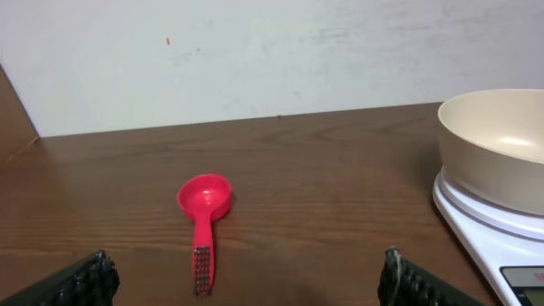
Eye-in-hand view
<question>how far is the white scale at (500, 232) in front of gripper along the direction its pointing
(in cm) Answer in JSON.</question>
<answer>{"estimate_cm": 14.1}</answer>
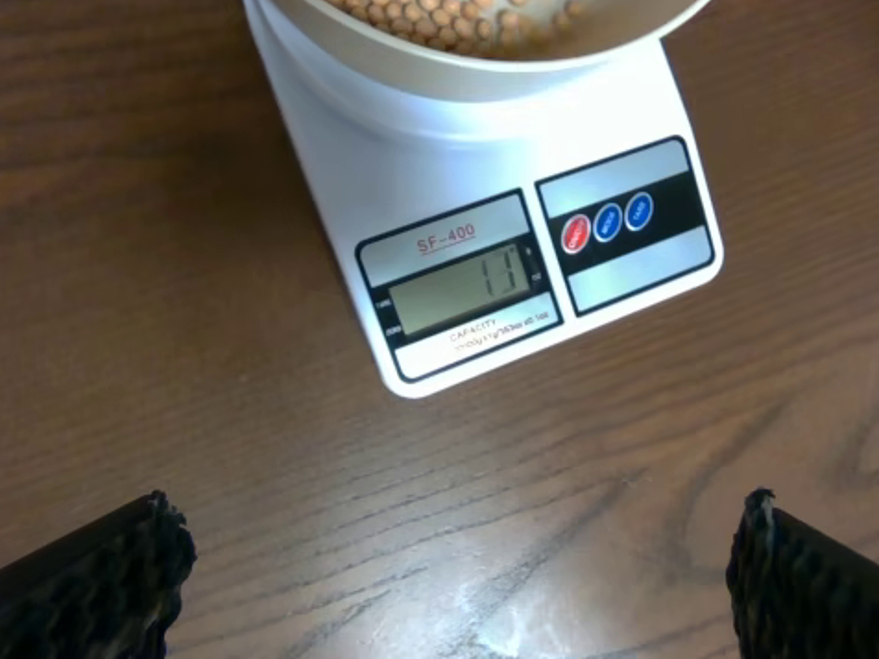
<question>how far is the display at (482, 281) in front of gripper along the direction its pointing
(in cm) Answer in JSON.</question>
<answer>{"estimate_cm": 14.1}</answer>
